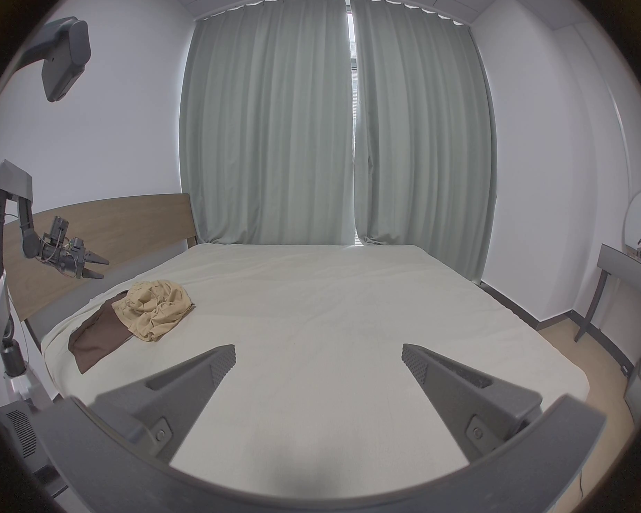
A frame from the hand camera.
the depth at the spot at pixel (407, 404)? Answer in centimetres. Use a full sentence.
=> From the lens, the spot at pixel (407, 404) is about 26.9 centimetres away.
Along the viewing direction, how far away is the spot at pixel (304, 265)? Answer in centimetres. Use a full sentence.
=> Looking through the camera, the spot at pixel (304, 265) is about 101.4 centimetres away.
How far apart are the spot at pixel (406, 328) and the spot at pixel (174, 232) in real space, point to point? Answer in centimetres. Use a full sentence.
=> The distance separating the spot at pixel (406, 328) and the spot at pixel (174, 232) is roughly 164.3 centimetres.
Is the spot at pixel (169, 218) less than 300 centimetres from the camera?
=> yep
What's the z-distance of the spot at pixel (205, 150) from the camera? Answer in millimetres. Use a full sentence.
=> The distance from the camera to the spot at pixel (205, 150) is 1212 millimetres.
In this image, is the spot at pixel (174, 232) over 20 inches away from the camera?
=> yep
